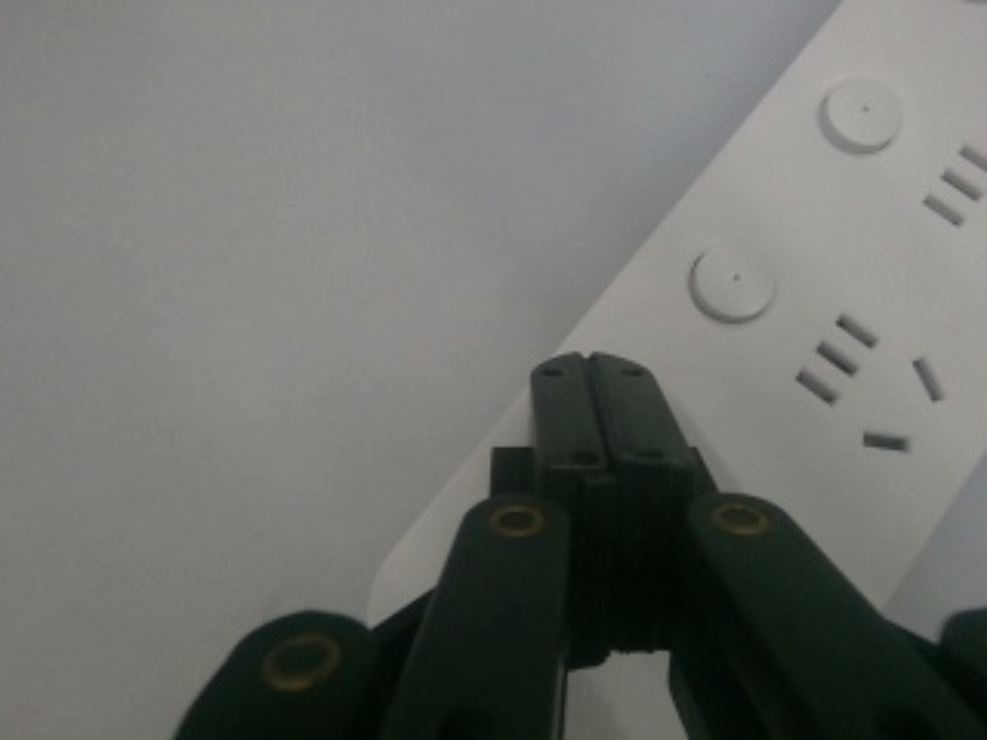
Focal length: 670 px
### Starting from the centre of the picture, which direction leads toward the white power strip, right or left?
right

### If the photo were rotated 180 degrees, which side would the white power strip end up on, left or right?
left

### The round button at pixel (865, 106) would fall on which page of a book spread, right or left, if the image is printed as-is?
right

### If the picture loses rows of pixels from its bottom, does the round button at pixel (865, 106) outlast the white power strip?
yes

